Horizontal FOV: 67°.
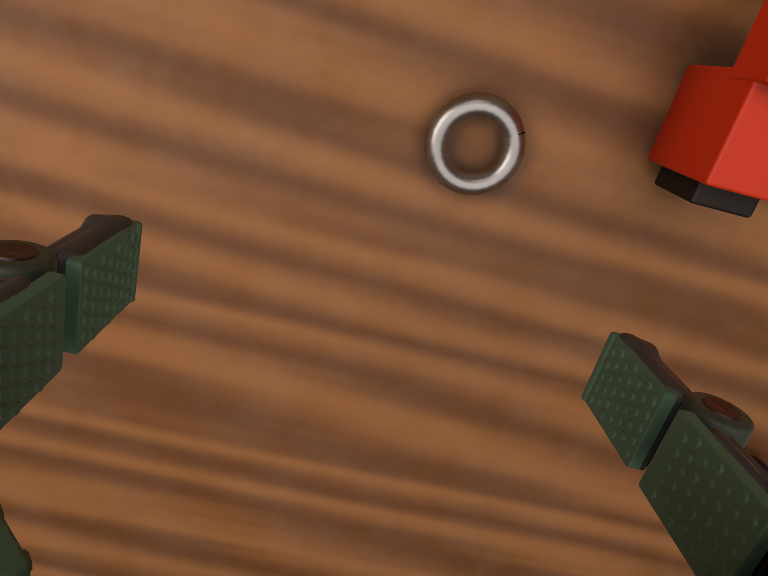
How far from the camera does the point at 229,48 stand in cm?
32.1

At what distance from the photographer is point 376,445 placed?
430 millimetres

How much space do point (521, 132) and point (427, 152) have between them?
0.06m

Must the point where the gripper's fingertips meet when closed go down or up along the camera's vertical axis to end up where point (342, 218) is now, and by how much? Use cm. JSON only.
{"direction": "up", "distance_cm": 5.2}

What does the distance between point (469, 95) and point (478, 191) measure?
0.06 meters

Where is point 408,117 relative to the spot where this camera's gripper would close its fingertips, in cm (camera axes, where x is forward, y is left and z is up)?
(16.7, -1.6, 10.8)

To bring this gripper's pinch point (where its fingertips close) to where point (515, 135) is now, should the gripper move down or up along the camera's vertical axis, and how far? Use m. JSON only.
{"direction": "up", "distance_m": 0.095}

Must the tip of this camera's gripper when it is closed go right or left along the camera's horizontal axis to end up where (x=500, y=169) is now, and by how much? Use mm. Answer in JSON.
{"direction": "right", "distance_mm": 70}

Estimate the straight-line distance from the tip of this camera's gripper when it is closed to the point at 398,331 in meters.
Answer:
0.22

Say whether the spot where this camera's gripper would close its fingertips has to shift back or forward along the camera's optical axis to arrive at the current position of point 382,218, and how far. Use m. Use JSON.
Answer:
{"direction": "forward", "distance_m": 0.191}

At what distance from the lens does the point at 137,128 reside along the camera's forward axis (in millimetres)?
337

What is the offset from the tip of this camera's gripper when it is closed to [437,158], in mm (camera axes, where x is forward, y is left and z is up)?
(163, -33, 83)

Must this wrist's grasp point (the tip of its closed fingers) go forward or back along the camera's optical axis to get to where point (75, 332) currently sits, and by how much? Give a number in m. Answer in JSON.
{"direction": "back", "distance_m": 0.037}

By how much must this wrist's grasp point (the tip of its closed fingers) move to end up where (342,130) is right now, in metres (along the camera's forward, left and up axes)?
(0.169, 0.023, 0.101)

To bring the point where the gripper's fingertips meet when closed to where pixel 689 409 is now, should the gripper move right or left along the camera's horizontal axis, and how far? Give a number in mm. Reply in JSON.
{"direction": "right", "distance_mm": 76}

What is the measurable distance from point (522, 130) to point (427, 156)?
0.06m

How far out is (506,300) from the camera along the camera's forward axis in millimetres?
385

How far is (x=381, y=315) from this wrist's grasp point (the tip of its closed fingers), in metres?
0.22

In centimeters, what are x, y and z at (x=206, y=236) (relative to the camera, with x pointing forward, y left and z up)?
(36.4, 11.2, 3.3)

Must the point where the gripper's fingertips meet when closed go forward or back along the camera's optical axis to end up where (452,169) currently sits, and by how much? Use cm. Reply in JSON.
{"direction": "forward", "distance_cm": 16.7}
